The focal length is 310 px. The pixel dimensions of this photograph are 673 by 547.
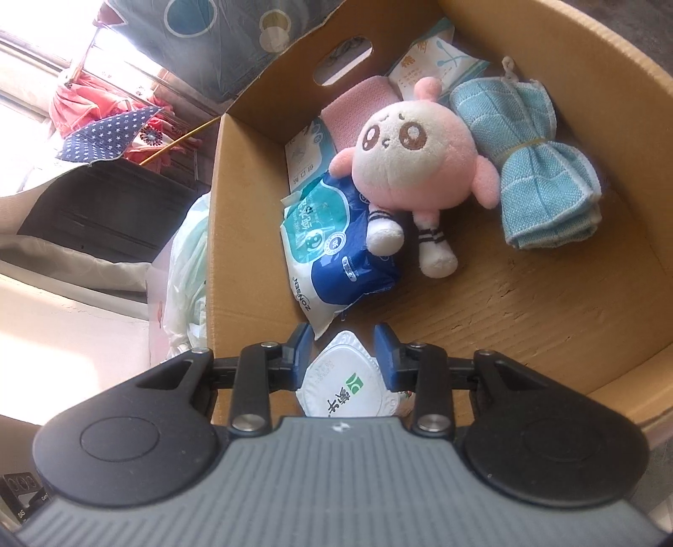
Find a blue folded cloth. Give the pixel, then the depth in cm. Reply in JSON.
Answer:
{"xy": [534, 168], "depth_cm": 16.0}

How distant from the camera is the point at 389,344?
4.14 inches

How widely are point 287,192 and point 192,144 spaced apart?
1.417 metres

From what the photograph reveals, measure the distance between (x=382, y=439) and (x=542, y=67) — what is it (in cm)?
23.2

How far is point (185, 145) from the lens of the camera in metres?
1.417

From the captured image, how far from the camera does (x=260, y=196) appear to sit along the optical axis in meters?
0.294

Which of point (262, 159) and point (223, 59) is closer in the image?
point (262, 159)

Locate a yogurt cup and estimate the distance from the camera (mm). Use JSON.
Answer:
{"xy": [349, 383], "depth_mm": 176}

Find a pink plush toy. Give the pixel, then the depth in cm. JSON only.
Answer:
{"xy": [412, 164], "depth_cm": 18.8}

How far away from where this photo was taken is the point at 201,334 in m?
0.259

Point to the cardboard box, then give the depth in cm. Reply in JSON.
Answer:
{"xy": [547, 294], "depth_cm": 16.9}

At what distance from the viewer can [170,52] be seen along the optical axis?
3.116 ft

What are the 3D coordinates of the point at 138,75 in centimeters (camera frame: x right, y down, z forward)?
(-95.1, -85.2, 105.5)

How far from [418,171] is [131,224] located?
861mm

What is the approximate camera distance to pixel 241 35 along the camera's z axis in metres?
0.991

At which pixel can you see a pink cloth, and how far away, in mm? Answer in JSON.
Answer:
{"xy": [357, 113], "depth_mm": 293}

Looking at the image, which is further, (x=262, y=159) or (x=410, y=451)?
(x=262, y=159)

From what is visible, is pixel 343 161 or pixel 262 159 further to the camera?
pixel 262 159

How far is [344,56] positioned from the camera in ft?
1.016

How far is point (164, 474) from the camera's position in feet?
0.124

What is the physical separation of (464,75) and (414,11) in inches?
4.68

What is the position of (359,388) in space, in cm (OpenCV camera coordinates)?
(1.0, 7.6, 17.0)

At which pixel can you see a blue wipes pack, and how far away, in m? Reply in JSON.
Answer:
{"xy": [336, 248], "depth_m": 0.238}
